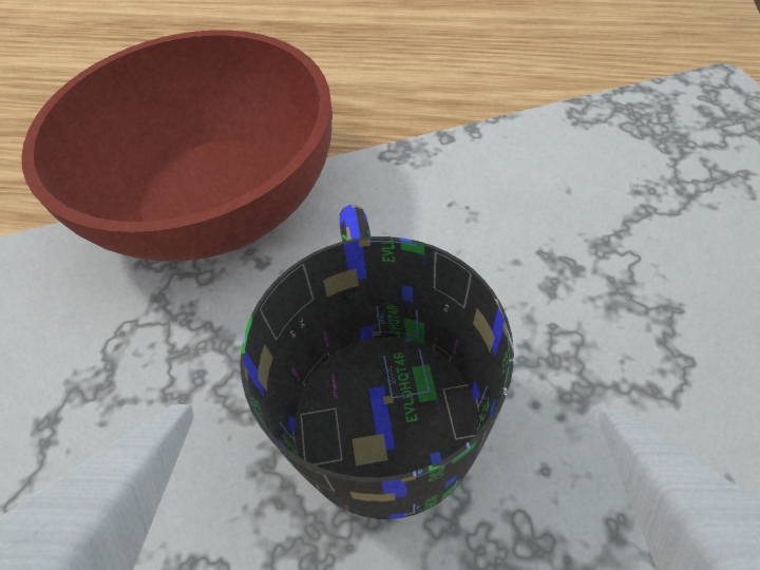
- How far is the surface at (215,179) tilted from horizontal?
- 0 deg.
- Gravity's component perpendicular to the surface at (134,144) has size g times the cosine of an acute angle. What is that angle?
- 47 deg.
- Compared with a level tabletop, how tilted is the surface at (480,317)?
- 88 deg.
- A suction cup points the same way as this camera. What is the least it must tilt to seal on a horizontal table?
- 34 deg.
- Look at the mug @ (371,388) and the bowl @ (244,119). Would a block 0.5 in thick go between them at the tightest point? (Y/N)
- Y.
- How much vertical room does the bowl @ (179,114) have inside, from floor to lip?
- 1.8 in.
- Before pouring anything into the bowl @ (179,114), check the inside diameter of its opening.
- 4.7 in.
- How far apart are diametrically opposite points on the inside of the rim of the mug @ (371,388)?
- 2.8 in.
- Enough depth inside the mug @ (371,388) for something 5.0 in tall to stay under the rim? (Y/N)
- N.
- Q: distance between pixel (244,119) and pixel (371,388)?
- 6.5 in.
